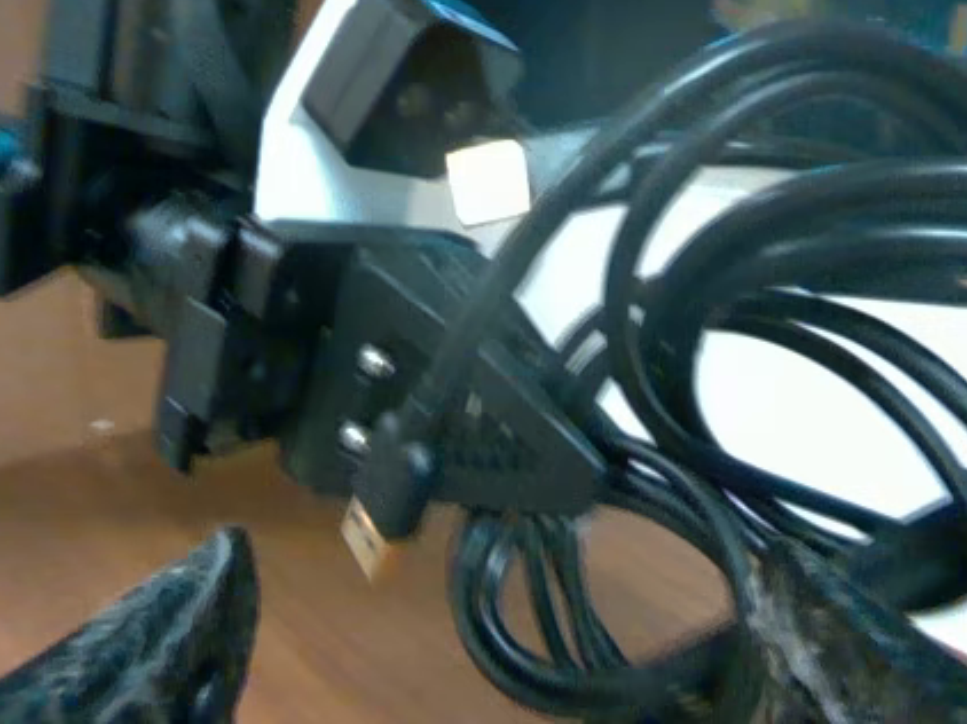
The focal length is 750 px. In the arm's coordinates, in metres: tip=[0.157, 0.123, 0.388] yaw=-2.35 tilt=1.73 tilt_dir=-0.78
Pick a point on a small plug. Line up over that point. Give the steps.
Small plug: pixel (383, 516)
Spot straight below the gripper: below the image
Offset right in the image: about -0.029 m
Offset up in the image: about 0.067 m
Image right, in the arm's axes = (cos(yaw), sin(yaw)) = (cos(-2.35), sin(-2.35)) = (-0.703, -0.711)
Image up, in the arm's axes = (-sin(yaw), cos(yaw)) = (0.711, -0.703)
Move = offset right * image right + offset up * image up = -0.029 * (-0.703, -0.711) + 0.067 * (0.711, -0.703) = (0.068, -0.026) m
Goal = tip + move = (0.157, 0.123) + (0.068, -0.026) = (0.225, 0.097) m
Distance to move = sqrt(0.068^2 + (-0.026)^2) = 0.073 m
Already lined up (within 0.02 m)? 0.073 >= 0.02, so no
